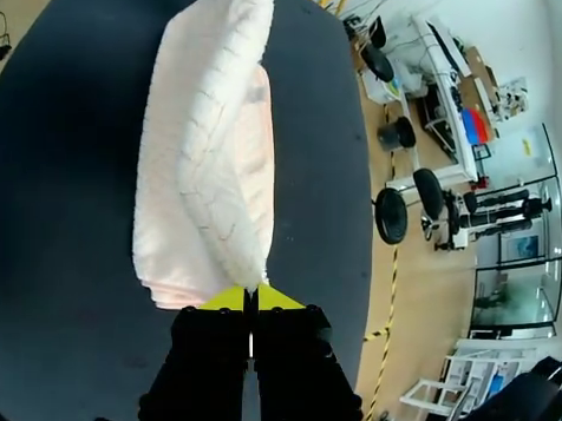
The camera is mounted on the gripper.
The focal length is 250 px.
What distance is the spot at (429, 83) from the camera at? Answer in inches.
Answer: 91.9 in
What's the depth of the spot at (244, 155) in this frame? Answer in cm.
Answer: 31.4 cm
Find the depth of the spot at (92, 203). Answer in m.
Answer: 0.218 m
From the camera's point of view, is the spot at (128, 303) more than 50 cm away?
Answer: no
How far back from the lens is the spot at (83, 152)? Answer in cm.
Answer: 21.4 cm
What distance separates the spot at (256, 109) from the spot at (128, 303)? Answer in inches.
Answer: 12.0 in
